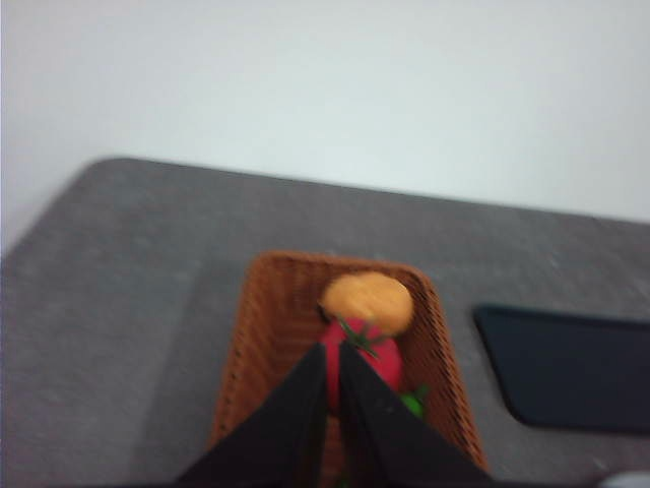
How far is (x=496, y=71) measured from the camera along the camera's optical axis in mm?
662

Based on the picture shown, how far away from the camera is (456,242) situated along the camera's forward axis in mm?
688

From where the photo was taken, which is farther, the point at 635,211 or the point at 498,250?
the point at 635,211

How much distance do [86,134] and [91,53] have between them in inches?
4.85

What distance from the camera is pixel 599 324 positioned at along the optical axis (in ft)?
1.911

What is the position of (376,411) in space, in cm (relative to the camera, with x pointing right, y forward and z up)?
(0.8, 8.6, -3.1)

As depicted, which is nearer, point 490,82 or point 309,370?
point 309,370

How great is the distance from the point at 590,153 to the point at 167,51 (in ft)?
2.177

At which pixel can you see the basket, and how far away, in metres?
(269, 337), 0.446 metres

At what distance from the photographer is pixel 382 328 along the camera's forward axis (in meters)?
0.455

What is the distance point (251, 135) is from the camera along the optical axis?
2.317 ft

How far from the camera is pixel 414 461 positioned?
7.1cm

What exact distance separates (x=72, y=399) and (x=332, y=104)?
49.7 centimetres

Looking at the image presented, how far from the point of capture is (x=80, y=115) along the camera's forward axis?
2.204ft

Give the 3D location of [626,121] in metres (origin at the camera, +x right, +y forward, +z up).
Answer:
(0.457, 0.721, 0.192)

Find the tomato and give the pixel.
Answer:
[371, 356]

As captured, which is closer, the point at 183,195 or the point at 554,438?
the point at 554,438

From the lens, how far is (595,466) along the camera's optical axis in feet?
1.384

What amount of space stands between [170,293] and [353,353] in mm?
432
